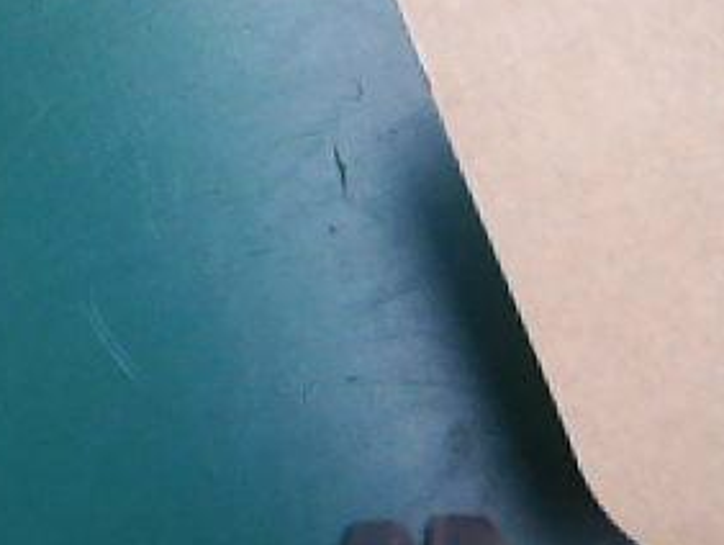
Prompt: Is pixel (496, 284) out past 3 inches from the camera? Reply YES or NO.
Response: YES

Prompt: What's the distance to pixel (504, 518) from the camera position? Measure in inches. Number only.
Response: 7.5

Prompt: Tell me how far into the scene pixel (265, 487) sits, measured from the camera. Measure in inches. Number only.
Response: 7.6

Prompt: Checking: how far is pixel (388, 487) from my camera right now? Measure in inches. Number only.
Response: 7.6

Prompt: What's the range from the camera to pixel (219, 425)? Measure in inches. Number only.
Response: 7.7

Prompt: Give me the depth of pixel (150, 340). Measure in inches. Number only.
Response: 7.9

